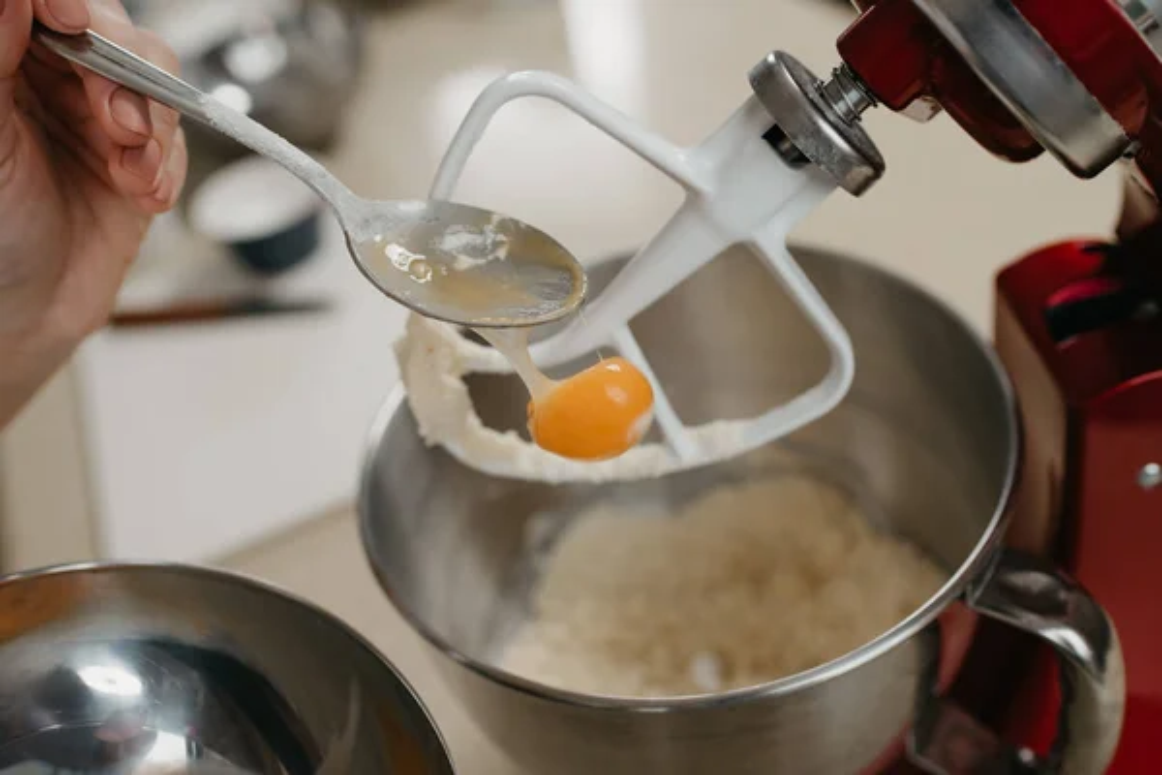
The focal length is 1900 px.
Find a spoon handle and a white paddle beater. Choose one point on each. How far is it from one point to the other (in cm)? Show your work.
Spoon handle: at (188, 103), depth: about 58.3 cm
White paddle beater: at (705, 223), depth: about 59.6 cm
Gap across the image: about 16.4 cm
Depth gap = 59.6 - 58.3 = 1.3 cm
Total distance = sqrt(gap across the image^2 + depth gap^2) = sqrt(16.4^2 + 1.3^2) = 16.5 cm
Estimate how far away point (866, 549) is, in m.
0.772
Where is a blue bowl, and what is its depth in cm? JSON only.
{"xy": [258, 216], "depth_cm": 105.6}
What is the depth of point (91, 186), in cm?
74.7
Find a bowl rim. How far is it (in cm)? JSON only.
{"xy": [787, 682], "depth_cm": 57.1}
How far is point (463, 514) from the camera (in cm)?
76.1
